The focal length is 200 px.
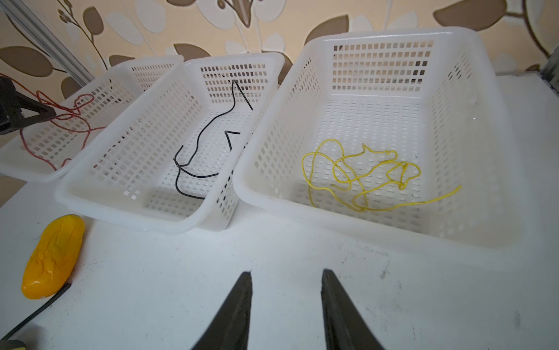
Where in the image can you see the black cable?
(214, 119)

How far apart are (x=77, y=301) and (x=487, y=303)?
0.52 metres

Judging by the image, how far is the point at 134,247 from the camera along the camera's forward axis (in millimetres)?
320

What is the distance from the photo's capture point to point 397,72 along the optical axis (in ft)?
1.20

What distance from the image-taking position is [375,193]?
0.920 feet

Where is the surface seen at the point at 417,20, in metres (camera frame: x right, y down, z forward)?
(0.246, -0.261, 0.367)

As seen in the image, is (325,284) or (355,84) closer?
(325,284)

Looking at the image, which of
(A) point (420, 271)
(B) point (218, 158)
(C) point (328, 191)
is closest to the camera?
(A) point (420, 271)

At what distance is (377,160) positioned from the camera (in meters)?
0.31

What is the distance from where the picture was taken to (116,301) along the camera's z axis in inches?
10.85

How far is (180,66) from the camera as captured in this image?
1.434 feet

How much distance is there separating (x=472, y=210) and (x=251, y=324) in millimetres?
259

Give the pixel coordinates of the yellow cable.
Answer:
(356, 169)

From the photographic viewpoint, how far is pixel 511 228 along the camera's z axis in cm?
14.5

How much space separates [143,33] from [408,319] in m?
0.73

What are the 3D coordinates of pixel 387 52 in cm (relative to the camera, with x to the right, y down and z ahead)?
(18.2, -19.6, 35.2)

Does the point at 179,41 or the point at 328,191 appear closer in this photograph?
the point at 328,191

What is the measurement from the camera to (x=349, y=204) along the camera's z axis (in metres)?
0.28

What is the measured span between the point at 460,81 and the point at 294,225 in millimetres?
300
